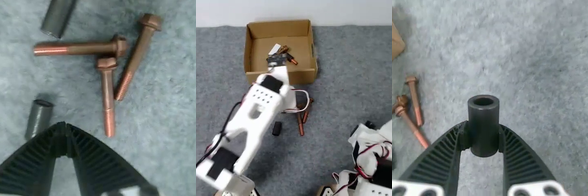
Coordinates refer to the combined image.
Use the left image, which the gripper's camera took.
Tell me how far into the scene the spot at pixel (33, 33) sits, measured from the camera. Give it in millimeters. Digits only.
170
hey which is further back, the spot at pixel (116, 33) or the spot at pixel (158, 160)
spot at pixel (158, 160)
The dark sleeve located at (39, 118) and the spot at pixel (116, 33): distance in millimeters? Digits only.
95
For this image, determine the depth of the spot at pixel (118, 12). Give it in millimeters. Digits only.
179
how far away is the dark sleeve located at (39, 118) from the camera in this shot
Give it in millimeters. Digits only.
175
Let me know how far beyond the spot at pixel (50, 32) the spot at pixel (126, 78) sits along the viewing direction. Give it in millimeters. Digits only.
31
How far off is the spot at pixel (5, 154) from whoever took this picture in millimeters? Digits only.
195
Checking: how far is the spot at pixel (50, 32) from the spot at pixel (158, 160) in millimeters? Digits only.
164
